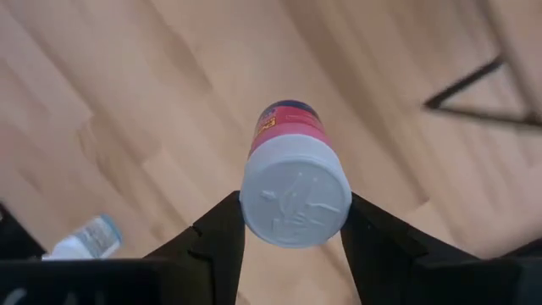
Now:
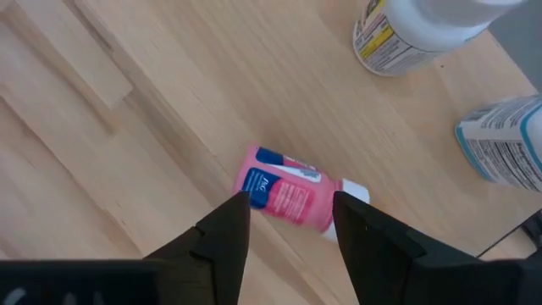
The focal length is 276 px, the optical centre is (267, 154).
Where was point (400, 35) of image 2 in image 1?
out of view
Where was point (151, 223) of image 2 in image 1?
[227, 51]
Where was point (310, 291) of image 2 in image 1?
[395, 147]
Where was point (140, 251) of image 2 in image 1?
[211, 84]
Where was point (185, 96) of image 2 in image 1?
out of view
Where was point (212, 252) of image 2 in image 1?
on the gripper
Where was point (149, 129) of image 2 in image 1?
out of view
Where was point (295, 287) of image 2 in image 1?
[379, 141]
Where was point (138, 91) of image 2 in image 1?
out of view
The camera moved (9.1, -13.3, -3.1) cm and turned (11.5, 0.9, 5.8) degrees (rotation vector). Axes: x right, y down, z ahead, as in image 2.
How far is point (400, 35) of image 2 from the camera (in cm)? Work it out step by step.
In image 1: out of view, so can't triangulate
Estimated depth ≈ 13.3 cm
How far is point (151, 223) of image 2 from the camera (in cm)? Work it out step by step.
In image 1: (227, 51)
Lens distortion: small
Corrected for the turn = (227, 51) rotated by (-11.5, -0.9, -5.8) degrees = (218, 115)
Disparity in y = 115 - 223 = -108 px
Pixels from centre = 115 - 154 = -39 px
Depth = (focal length * move down - pixels from centre * move ahead) / disparity = (276 * (-13.3) - (-39) * (-3.1)) / (-108) = (-3670.8 - 120.9) / (-108) = -3791.7 / (-108) = 35.1 cm
